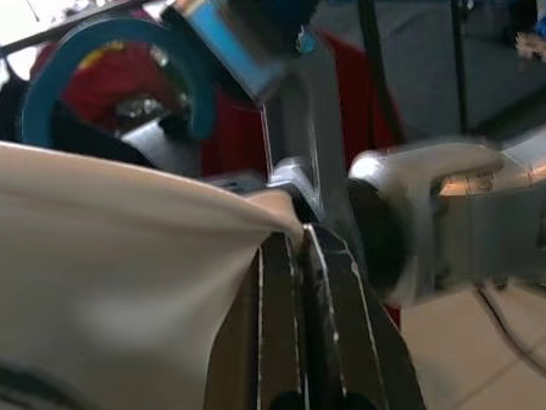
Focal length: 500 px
- How far away from the viewer does point column 219, row 387 sit? Give it in mm.
= 70
- At what distance from the camera does point column 276, row 264 appear? Give it in mm.
= 86
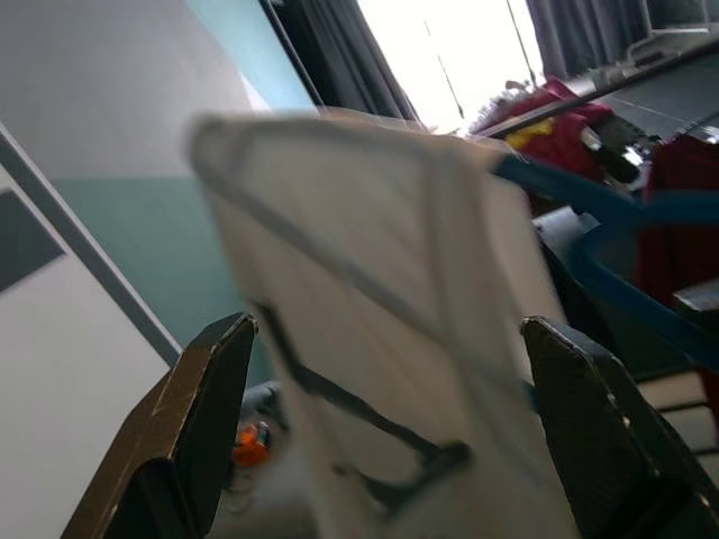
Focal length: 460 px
- How far away from the viewer does point column 190, row 494 sit? Give it in mm.
= 70
- At what distance from the camera does point column 214, row 495 appear? Give it in mm.
= 80
